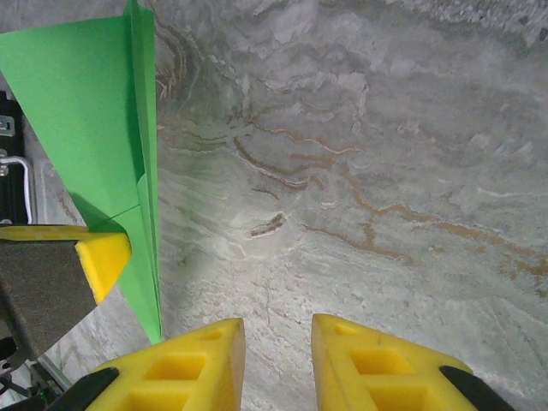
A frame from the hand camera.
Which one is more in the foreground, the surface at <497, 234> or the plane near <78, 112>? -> the surface at <497, 234>
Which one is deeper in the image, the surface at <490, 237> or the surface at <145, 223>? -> the surface at <145, 223>
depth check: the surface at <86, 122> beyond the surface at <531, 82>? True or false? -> true
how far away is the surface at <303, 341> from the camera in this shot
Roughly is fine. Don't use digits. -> one hundred fifty-one millimetres
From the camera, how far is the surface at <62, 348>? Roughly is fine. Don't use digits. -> four hundred two millimetres
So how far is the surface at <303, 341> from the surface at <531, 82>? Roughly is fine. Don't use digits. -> one hundred twenty-six millimetres
